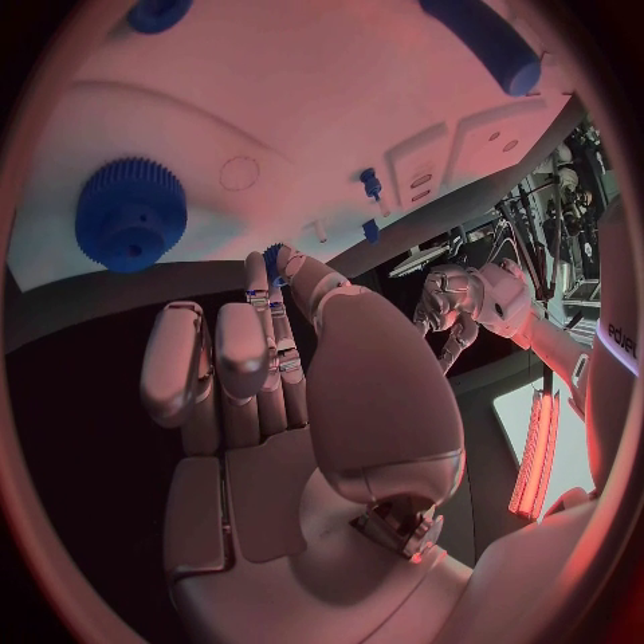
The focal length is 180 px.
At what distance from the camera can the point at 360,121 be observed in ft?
0.259

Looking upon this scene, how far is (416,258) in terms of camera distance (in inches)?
55.52

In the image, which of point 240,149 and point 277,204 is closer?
point 240,149

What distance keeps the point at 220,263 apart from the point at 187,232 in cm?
8.3

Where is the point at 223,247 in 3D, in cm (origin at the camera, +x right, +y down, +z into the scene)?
(-8.6, -5.5, 14.7)

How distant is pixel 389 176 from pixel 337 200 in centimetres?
5.5

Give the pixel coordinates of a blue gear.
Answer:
(129, 213)

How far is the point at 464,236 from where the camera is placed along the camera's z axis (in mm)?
912

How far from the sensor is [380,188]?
13.2 cm

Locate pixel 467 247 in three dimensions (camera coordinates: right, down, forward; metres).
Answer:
(1.203, -0.477, 1.102)

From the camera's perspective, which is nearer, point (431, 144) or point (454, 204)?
point (431, 144)

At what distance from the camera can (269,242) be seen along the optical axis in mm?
181

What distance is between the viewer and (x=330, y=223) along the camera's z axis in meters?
0.201

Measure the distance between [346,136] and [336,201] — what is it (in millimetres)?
72

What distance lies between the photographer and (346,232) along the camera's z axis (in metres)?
0.247

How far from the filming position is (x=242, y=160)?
78mm

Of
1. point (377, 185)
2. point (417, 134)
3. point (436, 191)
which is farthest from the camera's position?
point (436, 191)

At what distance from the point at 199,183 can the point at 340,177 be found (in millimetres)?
103
